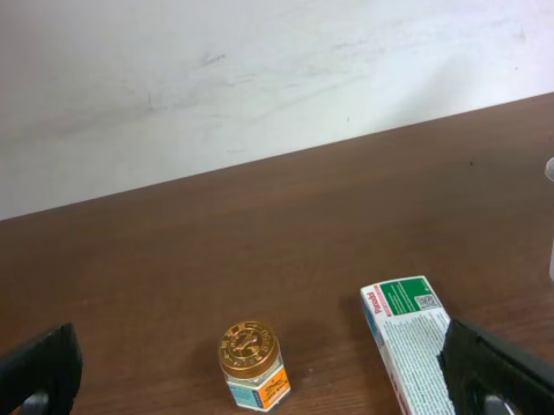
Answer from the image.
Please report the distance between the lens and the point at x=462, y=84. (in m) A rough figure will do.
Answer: 0.61 meters.
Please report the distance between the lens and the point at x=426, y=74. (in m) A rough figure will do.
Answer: 0.59 meters.
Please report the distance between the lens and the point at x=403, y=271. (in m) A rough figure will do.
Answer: 0.35 meters.
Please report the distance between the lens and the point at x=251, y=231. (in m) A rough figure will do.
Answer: 0.45 meters.
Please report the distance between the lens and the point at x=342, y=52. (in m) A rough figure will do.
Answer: 0.57 meters.
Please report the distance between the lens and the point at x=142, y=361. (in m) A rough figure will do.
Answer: 0.32 meters.
